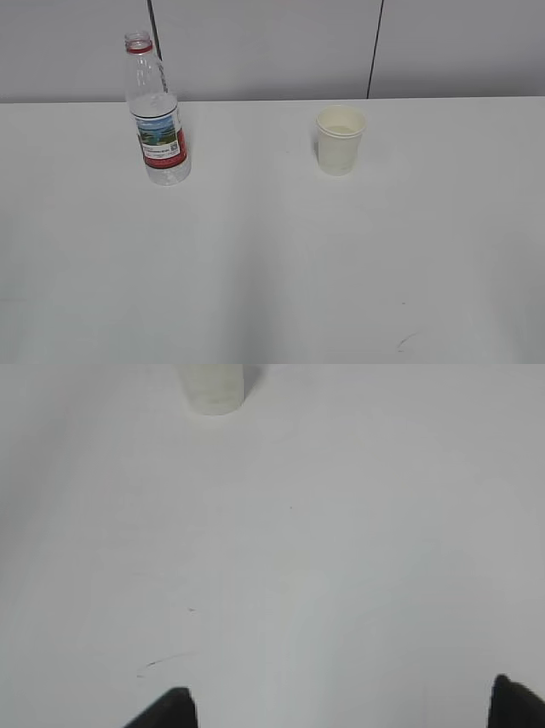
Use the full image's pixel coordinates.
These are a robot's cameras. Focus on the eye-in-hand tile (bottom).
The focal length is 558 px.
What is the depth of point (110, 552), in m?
0.405
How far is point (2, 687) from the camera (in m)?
0.340
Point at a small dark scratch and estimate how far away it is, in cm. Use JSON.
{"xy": [165, 661], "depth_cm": 35.3}
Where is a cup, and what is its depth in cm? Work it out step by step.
Pixel: (213, 380)
Edge pixels: (181, 383), (244, 383)
Apparent size = 244 - 181 = 63 px
Physical size ≈ 5.4 cm
Depth = focal length · physical size / apparent size = 558 · 5.4 / 63 = 47.8 cm
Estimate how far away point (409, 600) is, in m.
0.385
